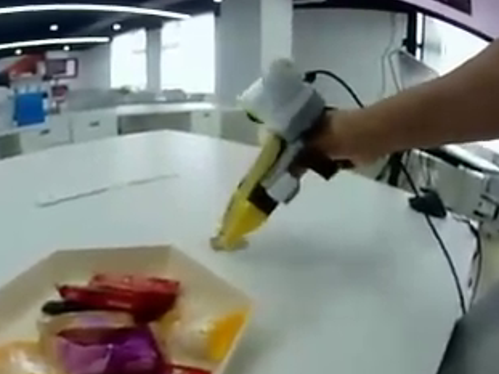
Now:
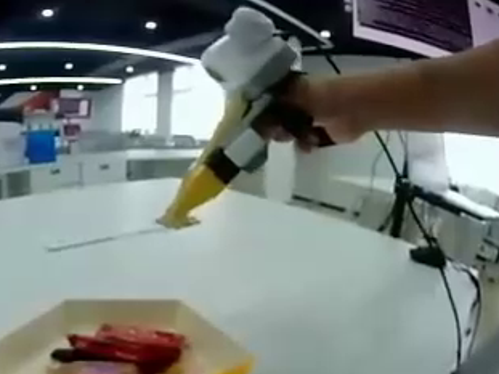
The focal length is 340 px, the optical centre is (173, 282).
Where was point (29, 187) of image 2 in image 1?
[19, 148]
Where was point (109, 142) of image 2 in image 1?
[99, 99]
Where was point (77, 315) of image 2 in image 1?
[68, 265]
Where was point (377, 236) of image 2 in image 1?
[375, 184]
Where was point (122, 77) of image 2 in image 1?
[109, 35]
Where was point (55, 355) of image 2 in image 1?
[46, 308]
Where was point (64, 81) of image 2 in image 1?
[50, 42]
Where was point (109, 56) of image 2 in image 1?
[95, 16]
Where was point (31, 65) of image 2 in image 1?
[15, 29]
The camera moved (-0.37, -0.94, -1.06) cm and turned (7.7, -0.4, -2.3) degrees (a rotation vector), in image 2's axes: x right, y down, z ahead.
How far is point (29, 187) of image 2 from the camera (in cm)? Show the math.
Same point in image 1: (19, 148)
Lens distortion: too large to triangulate
Depth ~ 228.9 cm
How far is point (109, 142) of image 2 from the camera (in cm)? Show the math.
Same point in image 1: (99, 99)
Lens distortion: too large to triangulate
Depth ~ 424.3 cm
